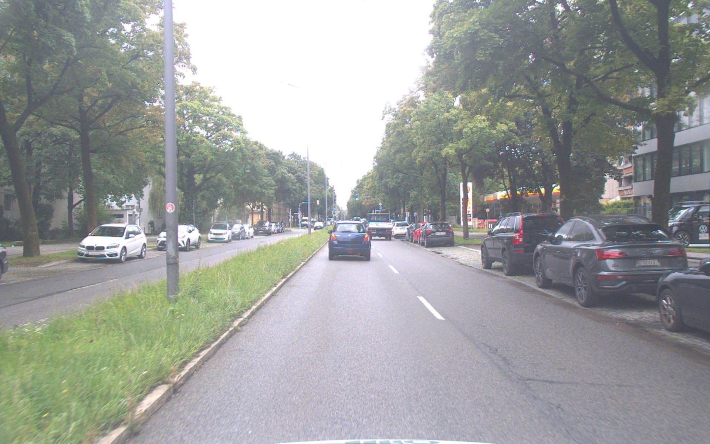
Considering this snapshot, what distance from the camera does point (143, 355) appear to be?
5.04 m

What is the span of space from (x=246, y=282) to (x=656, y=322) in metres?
6.91

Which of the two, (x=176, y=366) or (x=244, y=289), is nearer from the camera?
(x=176, y=366)

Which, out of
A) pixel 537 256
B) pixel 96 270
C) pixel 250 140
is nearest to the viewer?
pixel 537 256

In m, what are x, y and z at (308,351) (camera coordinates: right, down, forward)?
(-0.62, 1.51, 7.09)

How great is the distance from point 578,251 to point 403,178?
5578 cm

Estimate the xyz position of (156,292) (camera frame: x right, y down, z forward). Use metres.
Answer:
(-3.17, 1.10, 9.26)

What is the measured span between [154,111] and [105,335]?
31.2 m

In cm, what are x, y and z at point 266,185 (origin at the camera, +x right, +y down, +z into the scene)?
(-1166, -383, 7374)

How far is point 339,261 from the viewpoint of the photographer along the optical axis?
2278 centimetres

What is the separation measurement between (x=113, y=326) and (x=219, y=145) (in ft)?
138

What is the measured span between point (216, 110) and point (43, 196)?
49.3 feet

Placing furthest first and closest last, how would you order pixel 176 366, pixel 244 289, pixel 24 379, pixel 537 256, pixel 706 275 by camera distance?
pixel 537 256 > pixel 244 289 > pixel 706 275 > pixel 176 366 > pixel 24 379

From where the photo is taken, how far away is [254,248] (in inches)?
826

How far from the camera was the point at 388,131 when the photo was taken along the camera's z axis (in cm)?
4840

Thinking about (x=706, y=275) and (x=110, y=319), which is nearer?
(x=110, y=319)

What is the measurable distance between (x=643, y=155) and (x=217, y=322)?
51468 millimetres

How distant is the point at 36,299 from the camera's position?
13.1 meters

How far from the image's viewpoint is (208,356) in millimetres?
6409

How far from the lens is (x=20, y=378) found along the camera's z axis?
155 inches

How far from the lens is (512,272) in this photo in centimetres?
1728

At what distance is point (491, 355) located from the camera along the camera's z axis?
6969 millimetres

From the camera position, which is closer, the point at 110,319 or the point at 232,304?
the point at 110,319
